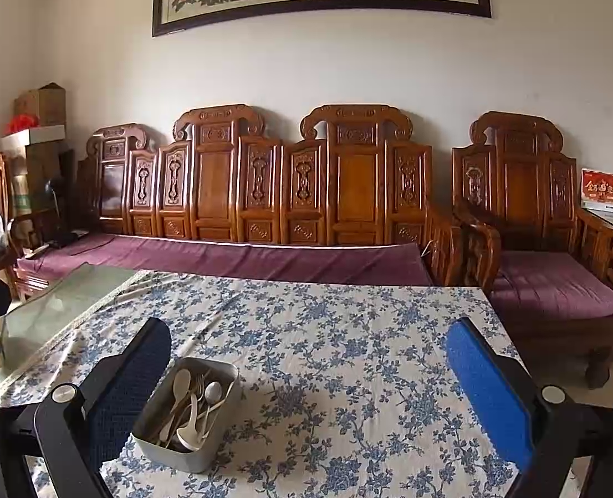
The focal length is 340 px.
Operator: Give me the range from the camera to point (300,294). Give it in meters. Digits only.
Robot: 0.92
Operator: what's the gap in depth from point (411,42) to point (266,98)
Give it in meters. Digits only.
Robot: 0.23
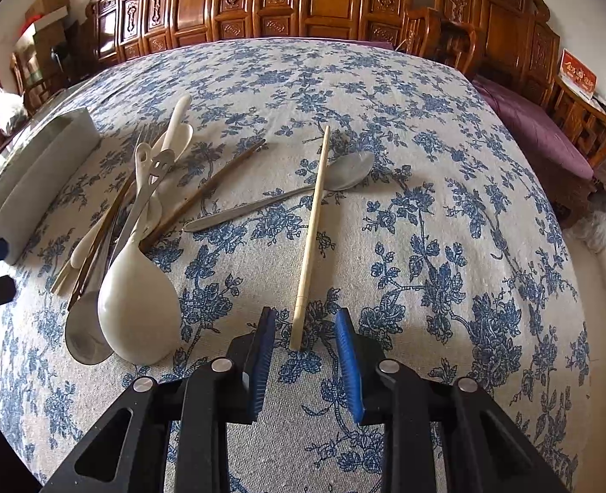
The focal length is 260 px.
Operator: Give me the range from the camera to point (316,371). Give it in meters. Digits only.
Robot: 0.12
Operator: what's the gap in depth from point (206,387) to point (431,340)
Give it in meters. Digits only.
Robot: 0.06
